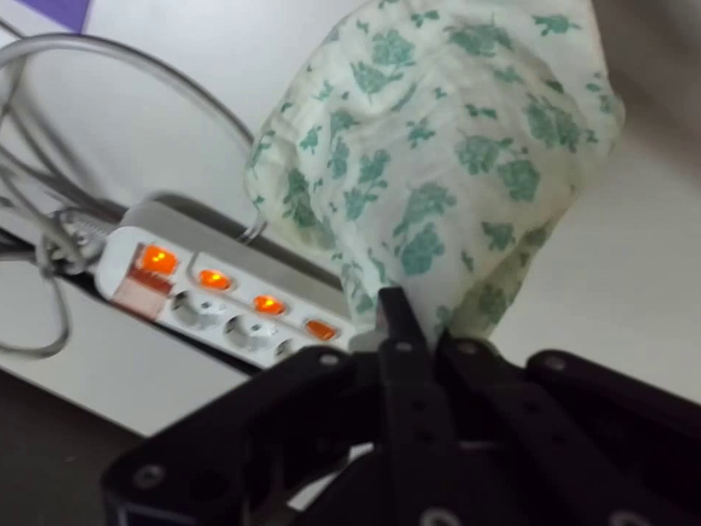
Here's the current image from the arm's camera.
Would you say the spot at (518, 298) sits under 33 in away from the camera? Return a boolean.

true

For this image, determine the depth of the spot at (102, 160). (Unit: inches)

14.7 in

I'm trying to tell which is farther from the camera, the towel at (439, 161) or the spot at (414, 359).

the towel at (439, 161)

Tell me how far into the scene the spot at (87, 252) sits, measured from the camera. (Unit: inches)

15.5 in

